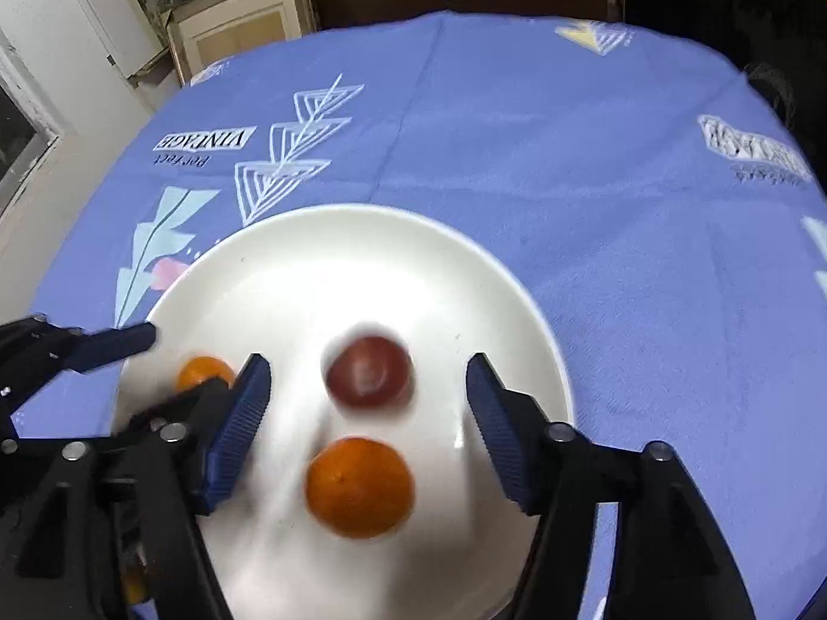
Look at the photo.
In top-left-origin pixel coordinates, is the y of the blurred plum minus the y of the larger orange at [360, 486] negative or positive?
Negative.
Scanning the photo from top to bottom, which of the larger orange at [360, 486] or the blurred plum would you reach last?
The larger orange.
